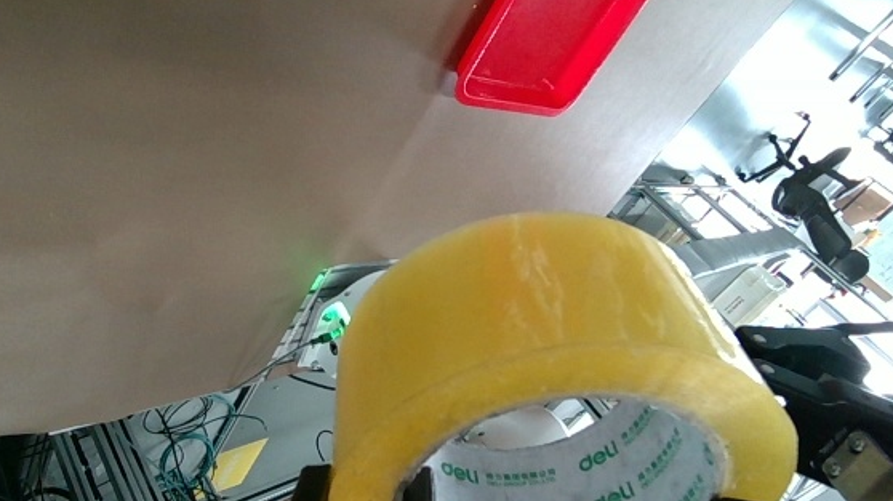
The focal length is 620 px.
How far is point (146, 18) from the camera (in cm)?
48.1
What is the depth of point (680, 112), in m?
1.27
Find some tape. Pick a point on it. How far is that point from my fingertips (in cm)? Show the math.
Where the fingertips would meet: pixel (367, 500), depth ≈ 16.4 cm
Tape: pixel (517, 311), depth ≈ 11.8 cm
Forward = object depth − fingertip depth = 11.8 − 16.4 = -4.6 cm
Right of the fingertips ≈ 3.1 cm
Down from the fingertips ≈ -5.4 cm
Total distance = √(forward² + right² + down²) = √((-4.6)² + 3.1² + (-5.4)²) = 7.7 cm
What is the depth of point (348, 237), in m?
0.88
